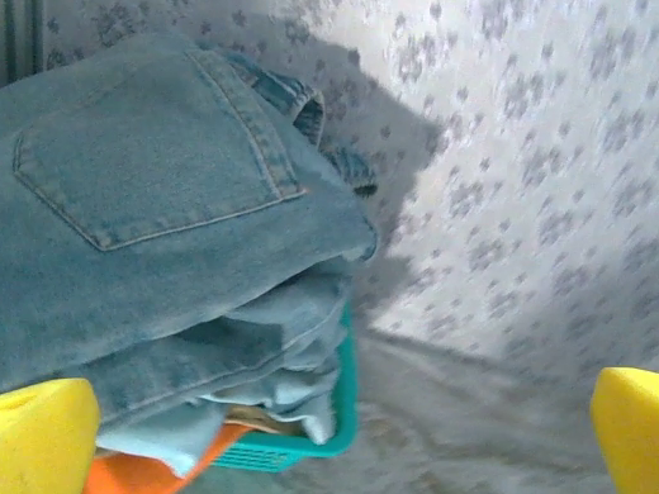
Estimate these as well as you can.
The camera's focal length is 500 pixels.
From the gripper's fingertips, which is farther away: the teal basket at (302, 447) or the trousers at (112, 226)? teal basket
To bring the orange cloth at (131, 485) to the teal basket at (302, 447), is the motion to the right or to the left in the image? right
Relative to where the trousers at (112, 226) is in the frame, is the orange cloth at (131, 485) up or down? down
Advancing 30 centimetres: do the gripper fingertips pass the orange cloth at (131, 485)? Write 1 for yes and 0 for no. 1
